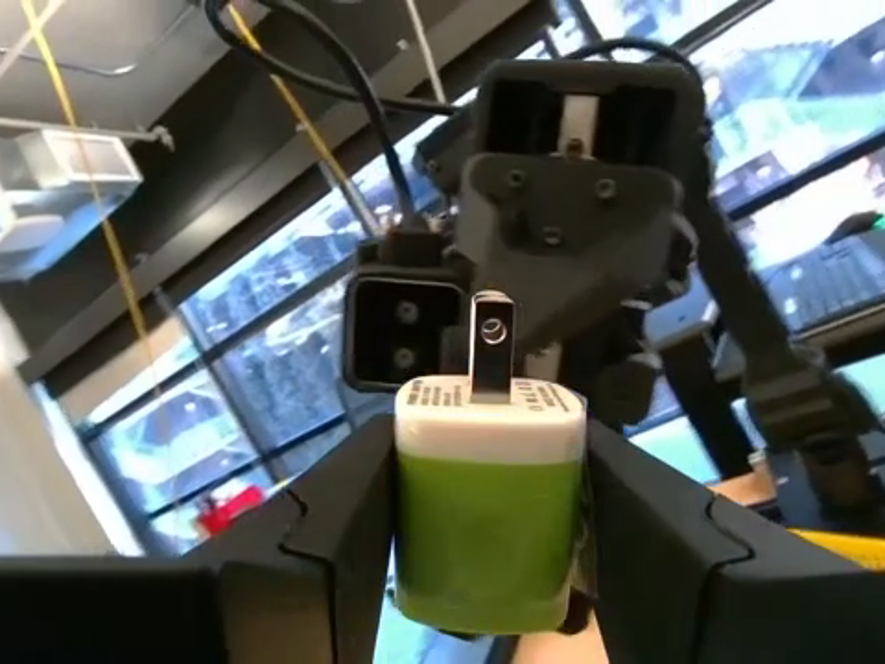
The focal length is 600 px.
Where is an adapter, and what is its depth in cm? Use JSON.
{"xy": [487, 425], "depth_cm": 8.5}
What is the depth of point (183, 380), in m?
4.188
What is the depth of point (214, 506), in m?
2.518
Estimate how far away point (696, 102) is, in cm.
16.3
